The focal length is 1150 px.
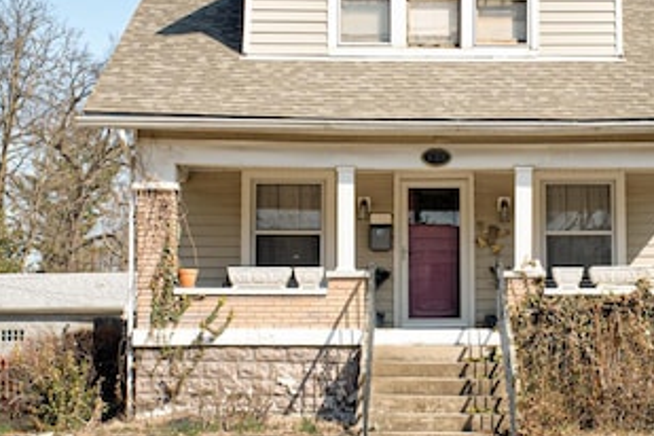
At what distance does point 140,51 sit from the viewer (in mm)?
17493

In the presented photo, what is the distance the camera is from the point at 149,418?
49.3ft

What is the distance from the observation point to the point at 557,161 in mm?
15878

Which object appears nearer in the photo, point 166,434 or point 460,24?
point 166,434

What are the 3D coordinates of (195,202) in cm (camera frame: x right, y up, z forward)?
(-199, 24, 1794)

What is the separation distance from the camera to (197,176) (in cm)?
1796

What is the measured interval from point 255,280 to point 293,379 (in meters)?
1.58

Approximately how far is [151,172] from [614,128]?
6352 millimetres

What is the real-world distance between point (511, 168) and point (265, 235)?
4032 mm

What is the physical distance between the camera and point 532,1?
16.9 metres

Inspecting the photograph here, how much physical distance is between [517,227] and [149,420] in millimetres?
5464

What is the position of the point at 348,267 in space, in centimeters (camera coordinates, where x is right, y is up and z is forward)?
(29, -67, 1550)

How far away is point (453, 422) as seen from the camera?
533 inches

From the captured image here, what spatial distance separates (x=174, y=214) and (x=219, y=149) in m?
1.09

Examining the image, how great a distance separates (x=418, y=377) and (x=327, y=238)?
3.68m

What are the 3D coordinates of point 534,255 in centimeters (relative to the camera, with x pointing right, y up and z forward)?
(313, -56, 1711)

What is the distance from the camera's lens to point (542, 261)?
17.3 m

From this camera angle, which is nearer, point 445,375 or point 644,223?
point 445,375

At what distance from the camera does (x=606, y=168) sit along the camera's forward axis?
15.8 metres

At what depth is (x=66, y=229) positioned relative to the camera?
157 feet

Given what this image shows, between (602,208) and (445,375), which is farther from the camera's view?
(602,208)
